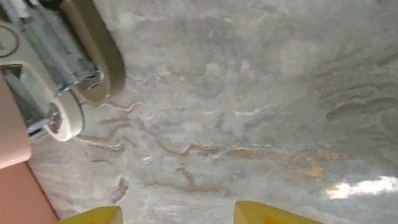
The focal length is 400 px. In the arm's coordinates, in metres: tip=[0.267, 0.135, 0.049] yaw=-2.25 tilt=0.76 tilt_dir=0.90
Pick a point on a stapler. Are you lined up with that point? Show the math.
Stapler: pixel (57, 47)
Going straight down, the gripper lands at: (261, 152)
Error right in the picture ≈ -0.072 m
Error up in the picture ≈ 0.022 m
Picture right, in the arm's axes = (cos(yaw), sin(yaw)) = (cos(-2.25), sin(-2.25)) = (-0.628, -0.778)
Picture up, in the arm's axes = (-sin(yaw), cos(yaw)) = (0.778, -0.628)
Move = error right × picture right + error up × picture up = -0.072 × (-0.628, -0.778) + 0.022 × (0.778, -0.628) = (0.062, 0.042) m
Goal = tip + move = (0.267, 0.135) + (0.062, 0.042) = (0.329, 0.177) m
Length of the move = √(0.062² + 0.042²) = 0.075 m
Lined up (within 0.02 m)? 0.075 ≥ 0.02, so no
